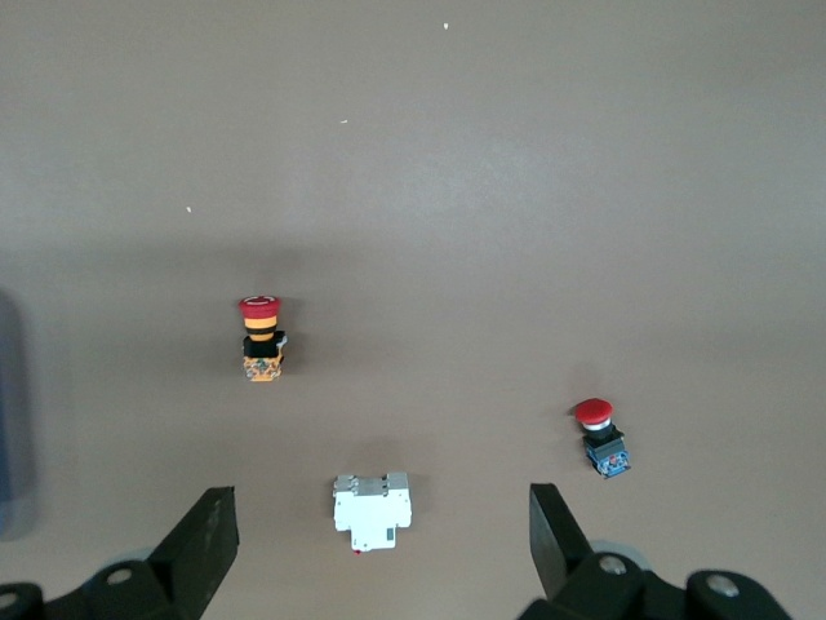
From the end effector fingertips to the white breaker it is 367 mm.
